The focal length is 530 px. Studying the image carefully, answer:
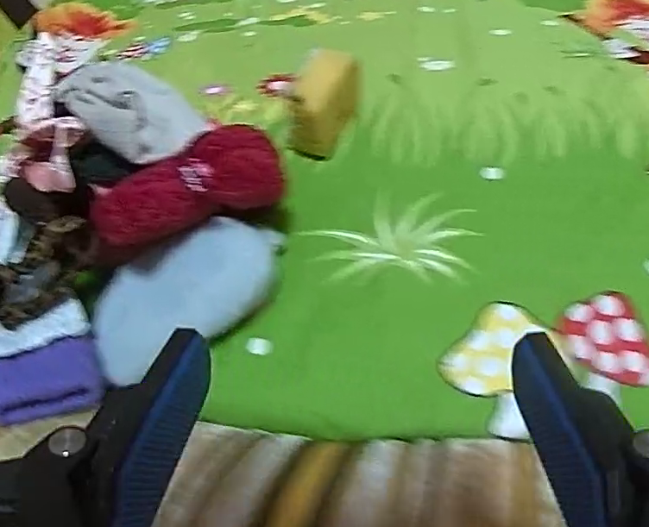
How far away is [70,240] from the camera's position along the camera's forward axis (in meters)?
0.257

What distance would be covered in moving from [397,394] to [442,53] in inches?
11.09

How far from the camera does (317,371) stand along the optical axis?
270mm

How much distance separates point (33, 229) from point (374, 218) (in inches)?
7.85

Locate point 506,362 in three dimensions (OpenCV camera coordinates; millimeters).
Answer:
(89, 51, 252)

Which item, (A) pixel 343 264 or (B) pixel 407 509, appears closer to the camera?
(B) pixel 407 509

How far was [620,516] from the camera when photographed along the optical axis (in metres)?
0.063

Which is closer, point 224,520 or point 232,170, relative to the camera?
point 224,520

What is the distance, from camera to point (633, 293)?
0.255 meters

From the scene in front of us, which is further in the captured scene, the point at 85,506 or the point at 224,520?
the point at 224,520

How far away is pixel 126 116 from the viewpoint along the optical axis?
0.906 ft

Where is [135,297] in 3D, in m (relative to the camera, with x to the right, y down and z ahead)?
(-0.106, 0.021, 0.284)

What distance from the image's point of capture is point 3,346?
23.5cm

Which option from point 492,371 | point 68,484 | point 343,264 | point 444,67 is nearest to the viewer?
point 68,484

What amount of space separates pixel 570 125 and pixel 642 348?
0.557 feet

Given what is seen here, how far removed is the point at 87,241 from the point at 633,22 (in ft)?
1.553

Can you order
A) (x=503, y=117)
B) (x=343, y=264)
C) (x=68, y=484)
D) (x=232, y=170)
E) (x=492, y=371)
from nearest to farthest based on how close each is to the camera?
(x=68, y=484) < (x=492, y=371) < (x=232, y=170) < (x=343, y=264) < (x=503, y=117)

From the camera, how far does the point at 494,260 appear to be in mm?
285

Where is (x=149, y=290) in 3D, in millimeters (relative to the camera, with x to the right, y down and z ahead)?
(-96, 16, 283)

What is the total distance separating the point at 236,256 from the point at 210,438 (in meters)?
0.099

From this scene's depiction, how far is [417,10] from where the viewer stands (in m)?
0.446

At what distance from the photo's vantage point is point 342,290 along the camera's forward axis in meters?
0.294

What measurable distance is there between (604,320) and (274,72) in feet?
1.046
